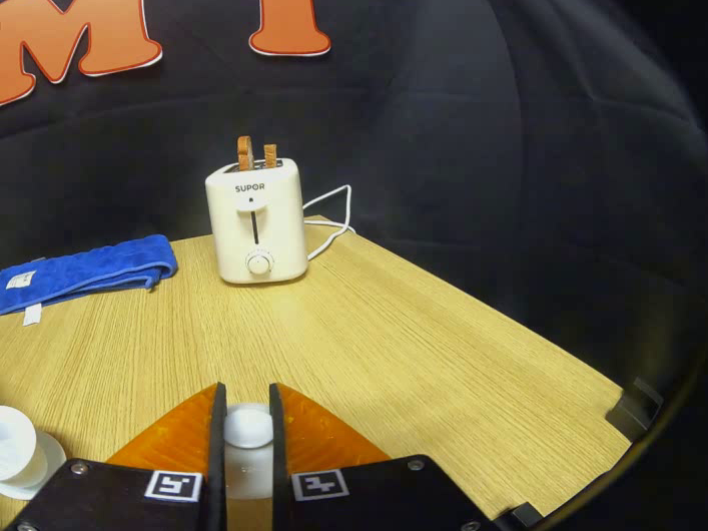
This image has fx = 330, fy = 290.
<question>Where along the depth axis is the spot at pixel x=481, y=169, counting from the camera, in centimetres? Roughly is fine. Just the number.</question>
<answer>67</answer>
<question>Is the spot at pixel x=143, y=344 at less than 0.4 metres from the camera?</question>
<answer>yes</answer>
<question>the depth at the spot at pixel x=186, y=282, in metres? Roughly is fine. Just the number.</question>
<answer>0.44</answer>
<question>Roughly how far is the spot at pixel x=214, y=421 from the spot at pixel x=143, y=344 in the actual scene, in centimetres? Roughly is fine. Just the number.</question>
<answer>25</answer>
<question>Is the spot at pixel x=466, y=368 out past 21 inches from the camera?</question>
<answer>no</answer>
